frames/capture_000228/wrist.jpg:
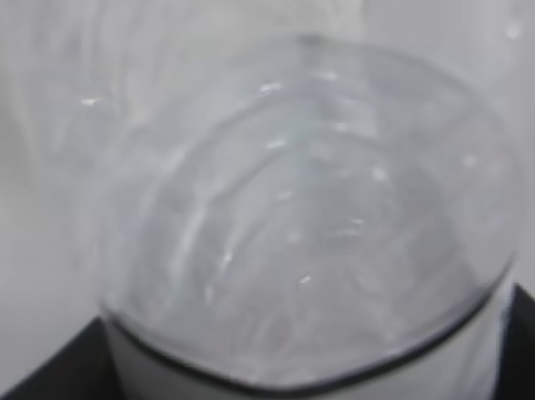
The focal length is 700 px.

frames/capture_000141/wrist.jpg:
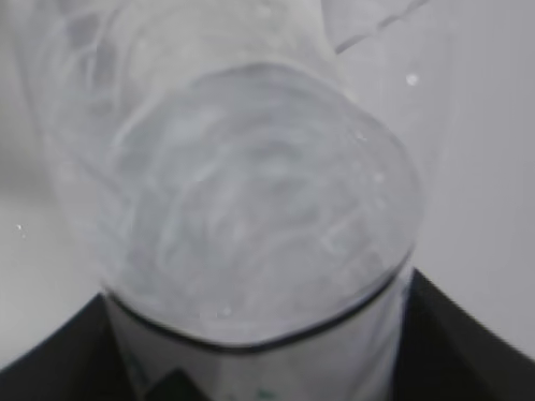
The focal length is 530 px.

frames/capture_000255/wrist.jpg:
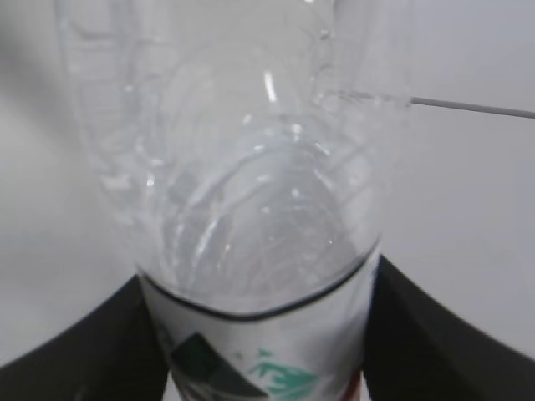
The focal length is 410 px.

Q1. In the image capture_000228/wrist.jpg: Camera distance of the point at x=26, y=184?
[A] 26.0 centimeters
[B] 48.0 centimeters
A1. A

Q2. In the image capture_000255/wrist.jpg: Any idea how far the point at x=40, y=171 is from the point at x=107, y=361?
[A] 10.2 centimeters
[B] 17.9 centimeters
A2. B

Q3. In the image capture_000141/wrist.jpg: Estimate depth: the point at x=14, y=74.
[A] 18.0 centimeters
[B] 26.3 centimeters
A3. B

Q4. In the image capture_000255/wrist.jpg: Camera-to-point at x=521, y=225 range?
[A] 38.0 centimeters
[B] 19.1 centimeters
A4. A

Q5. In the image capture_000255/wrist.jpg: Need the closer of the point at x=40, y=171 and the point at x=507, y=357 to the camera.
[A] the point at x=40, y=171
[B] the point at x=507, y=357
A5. B

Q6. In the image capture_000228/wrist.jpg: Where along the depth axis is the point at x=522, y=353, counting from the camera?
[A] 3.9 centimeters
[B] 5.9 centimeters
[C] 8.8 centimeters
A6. C

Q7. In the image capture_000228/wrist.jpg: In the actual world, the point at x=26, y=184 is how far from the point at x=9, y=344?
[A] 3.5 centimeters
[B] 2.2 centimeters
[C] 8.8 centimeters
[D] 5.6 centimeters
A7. D

